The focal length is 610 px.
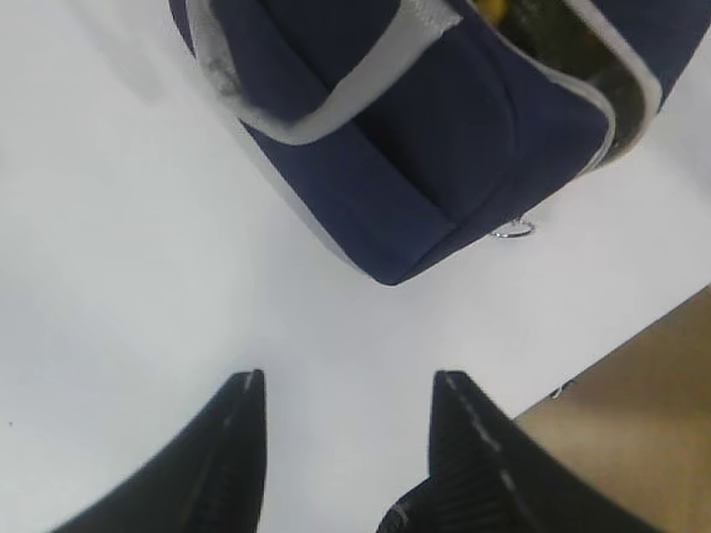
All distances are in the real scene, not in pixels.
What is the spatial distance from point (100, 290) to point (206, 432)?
28.6 centimetres

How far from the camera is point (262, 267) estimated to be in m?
0.37

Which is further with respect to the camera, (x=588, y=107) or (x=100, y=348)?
(x=100, y=348)

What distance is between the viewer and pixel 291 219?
1.241 ft

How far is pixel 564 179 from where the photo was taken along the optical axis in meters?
0.26

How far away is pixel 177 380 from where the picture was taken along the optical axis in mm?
351

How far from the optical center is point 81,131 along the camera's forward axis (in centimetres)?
36.4

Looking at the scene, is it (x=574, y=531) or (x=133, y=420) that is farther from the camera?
(x=133, y=420)

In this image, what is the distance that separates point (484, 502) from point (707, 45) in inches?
19.63

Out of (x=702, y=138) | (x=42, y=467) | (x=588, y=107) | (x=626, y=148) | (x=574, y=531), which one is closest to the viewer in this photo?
(x=574, y=531)

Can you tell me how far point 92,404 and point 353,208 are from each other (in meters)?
0.18

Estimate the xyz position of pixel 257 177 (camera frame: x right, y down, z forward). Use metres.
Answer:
(-0.061, -0.056, 0.379)

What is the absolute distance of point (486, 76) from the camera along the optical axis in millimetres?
206

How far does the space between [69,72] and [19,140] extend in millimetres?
51

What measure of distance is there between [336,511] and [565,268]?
210 millimetres

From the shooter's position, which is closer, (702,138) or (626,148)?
(626,148)

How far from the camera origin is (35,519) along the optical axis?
1.069 feet

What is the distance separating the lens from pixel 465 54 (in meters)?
0.21

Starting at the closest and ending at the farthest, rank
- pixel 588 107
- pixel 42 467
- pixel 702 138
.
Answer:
pixel 588 107
pixel 42 467
pixel 702 138

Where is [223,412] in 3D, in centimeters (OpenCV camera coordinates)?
(-2.1, 2.3, 9.7)

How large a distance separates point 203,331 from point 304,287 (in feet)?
0.21

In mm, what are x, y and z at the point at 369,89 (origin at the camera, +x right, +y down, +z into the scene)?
(5, -67, 231)

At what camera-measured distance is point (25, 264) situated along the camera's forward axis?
34.3 centimetres
